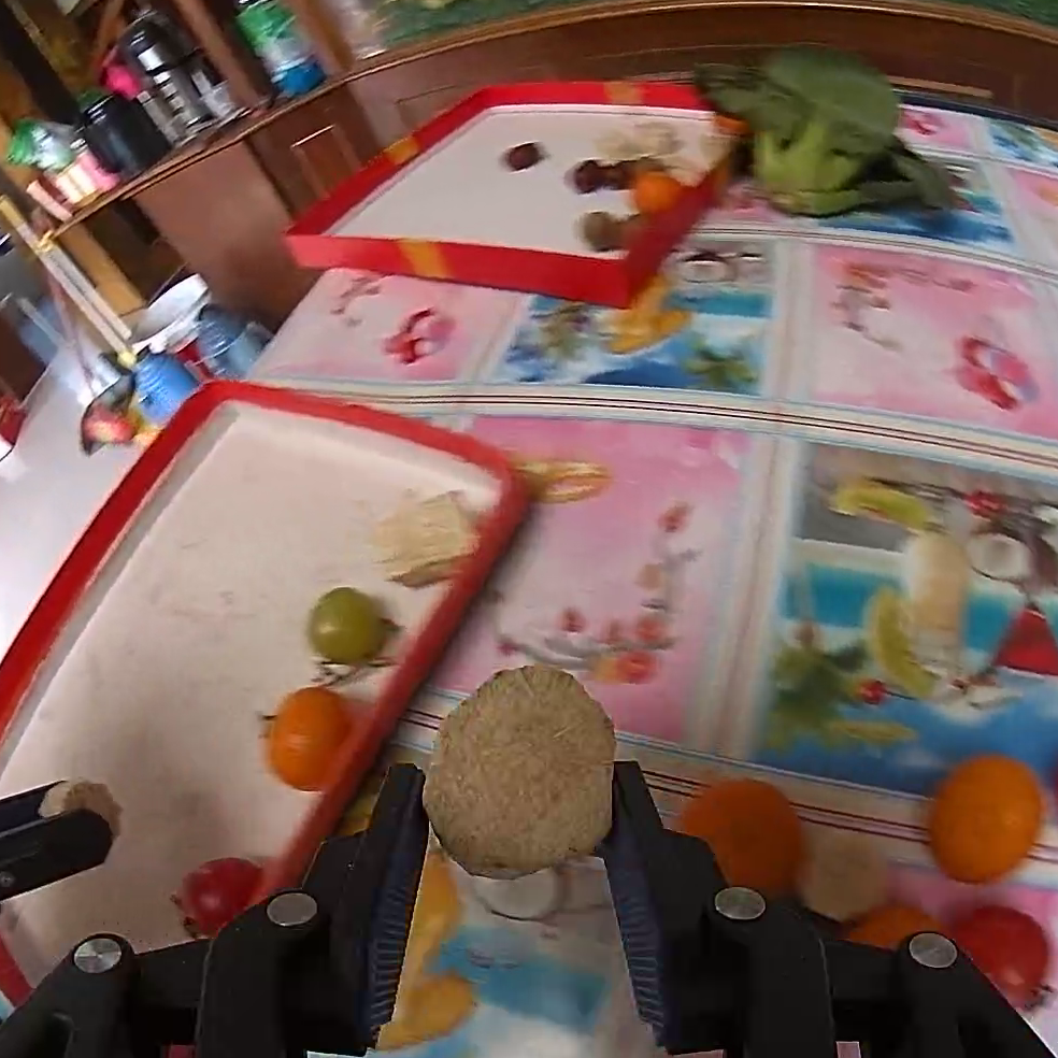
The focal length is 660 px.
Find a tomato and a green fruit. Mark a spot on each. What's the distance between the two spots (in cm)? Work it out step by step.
Tomato: pixel (1008, 946), depth ≈ 11.5 cm
Green fruit: pixel (344, 626), depth ≈ 22.9 cm
Offset across the image ≈ 20.0 cm
Depth offset = 22.9 - 11.5 = 11.4 cm
Straight-line distance = √(offset across the image² + depth offset²) = √(20.0² + 11.4²) = 23.0 cm
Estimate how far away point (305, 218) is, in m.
0.40
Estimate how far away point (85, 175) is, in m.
1.16
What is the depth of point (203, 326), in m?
1.39
